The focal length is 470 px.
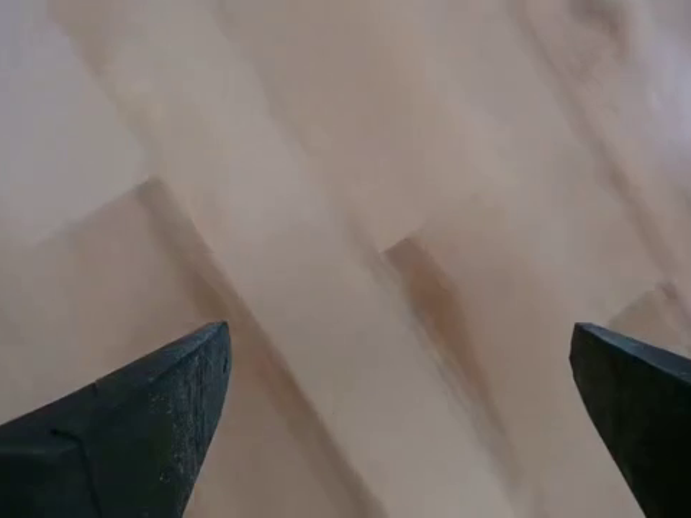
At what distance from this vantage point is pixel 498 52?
153mm

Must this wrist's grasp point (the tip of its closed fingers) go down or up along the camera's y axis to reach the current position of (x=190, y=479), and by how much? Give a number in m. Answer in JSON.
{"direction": "down", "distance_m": 0.023}

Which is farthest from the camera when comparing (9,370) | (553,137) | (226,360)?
(553,137)

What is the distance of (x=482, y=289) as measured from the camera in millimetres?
152

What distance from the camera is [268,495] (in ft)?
0.473

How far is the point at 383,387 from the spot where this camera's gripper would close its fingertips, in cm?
4.5

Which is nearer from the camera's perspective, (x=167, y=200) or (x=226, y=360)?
(x=226, y=360)

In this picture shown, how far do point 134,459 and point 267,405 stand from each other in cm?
7.5

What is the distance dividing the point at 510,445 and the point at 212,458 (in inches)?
3.77

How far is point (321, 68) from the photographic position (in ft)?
0.478

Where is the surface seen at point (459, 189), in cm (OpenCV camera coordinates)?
(3.7, -2.3, 15.1)

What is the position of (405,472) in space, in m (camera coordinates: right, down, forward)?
(0.019, 0.069, 0.149)

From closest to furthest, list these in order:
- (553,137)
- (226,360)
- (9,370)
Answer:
(226,360), (9,370), (553,137)

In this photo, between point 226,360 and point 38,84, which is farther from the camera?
point 38,84

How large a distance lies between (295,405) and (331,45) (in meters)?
0.112

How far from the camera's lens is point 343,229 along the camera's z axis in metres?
0.147

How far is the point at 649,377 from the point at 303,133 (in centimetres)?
11.0

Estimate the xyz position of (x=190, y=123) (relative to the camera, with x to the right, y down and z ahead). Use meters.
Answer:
(-0.046, -0.040, 0.141)

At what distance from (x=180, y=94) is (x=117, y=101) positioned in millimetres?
18

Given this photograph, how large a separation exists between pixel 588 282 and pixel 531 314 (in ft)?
0.076

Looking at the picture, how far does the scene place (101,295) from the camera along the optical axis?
13.8 cm

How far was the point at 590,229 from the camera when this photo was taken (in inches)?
6.18

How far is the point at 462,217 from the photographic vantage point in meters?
0.151

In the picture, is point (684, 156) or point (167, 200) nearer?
point (167, 200)

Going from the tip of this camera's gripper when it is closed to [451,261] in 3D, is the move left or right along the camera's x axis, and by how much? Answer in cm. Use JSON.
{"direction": "right", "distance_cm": 2.0}

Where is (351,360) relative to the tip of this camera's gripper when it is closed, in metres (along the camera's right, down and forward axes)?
(-0.012, 0.013, 0.038)

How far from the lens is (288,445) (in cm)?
14.5
